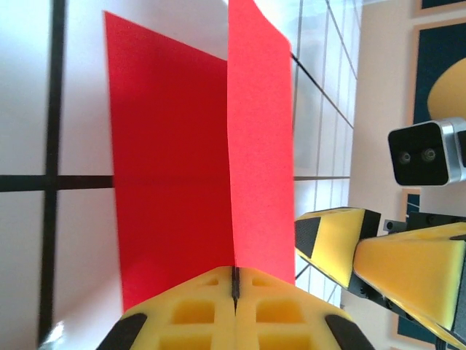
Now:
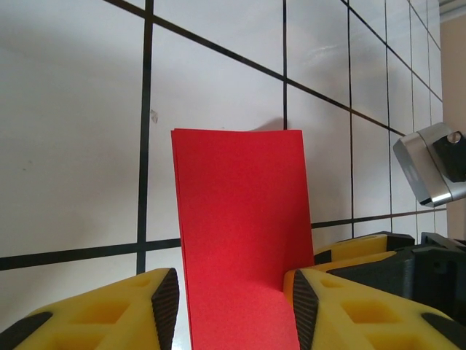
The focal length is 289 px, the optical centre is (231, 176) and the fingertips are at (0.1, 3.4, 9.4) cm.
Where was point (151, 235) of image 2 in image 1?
[67, 167]
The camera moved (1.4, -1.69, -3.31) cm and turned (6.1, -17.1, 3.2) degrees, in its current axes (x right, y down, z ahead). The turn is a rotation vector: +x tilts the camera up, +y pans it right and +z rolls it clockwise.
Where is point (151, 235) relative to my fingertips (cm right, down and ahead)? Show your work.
In image 1: (67, 167)
Lens distortion: small
With the camera's turn undone = (67, 167) rotated by (-6.1, 17.1, -3.2) degrees = (167, 203)
Shift in y = 203 - 235 = -32 px
Pixels from centre = 203 - 176 = 27 px
Depth = (focal length * move down - pixels from centre * move ahead) / shift = (289 * (-1.69) - 27 * (-3.31)) / (-32) = (-488.41 - (-89.37)) / (-32) = -399.04 / (-32) = 12.5 cm
Right of the camera = (x - centre x) * depth / focal length = (151 - 231) * 12.5 / 289 = -3.5 cm
Down from the camera = (y - centre y) * depth / focal length = (235 - 176) * 12.5 / 289 = 2.6 cm
Offset = (right, down, depth) - fingertips = (-3.5, 2.6, 12.5) - (0.1, 3.4, 9.4) = (-3.6, -0.8, 3.1) cm
Would the fingertips close on that exact spot? no
